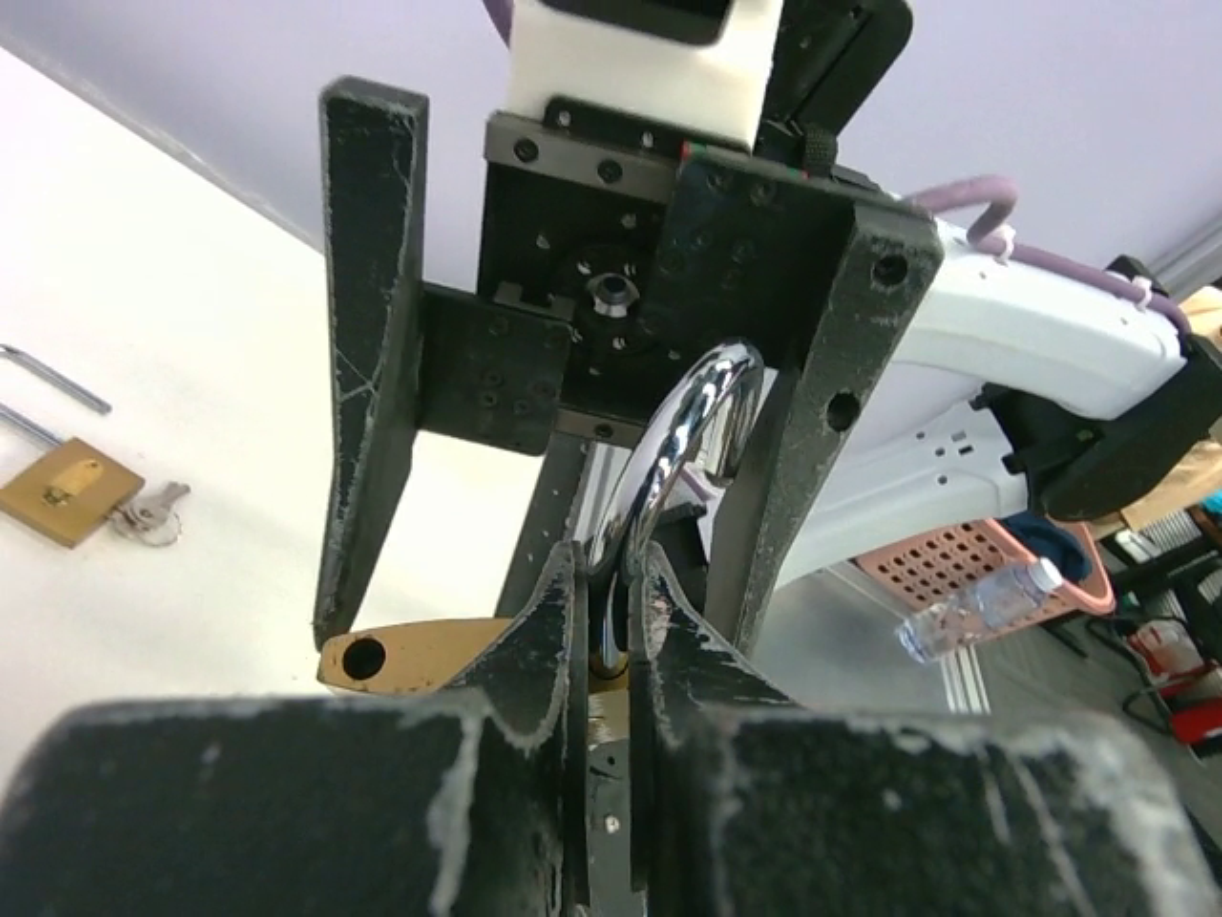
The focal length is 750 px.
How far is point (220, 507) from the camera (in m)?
0.471
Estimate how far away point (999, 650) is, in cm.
281.1
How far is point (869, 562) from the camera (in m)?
0.889
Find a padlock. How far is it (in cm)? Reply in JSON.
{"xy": [69, 491], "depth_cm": 40.7}
